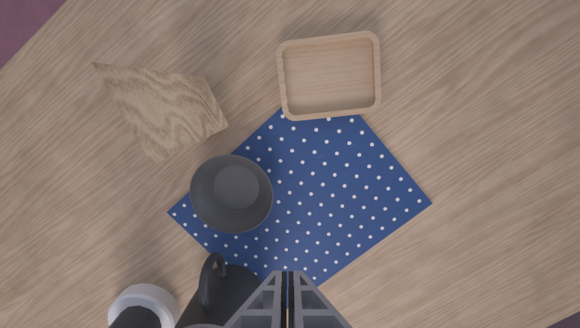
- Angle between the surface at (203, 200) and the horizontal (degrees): 54
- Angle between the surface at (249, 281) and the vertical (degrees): 4
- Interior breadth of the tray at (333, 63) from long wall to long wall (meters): 0.07
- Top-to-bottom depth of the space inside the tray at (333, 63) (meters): 0.01
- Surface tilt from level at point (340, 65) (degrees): 0
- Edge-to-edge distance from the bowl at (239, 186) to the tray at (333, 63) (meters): 0.06
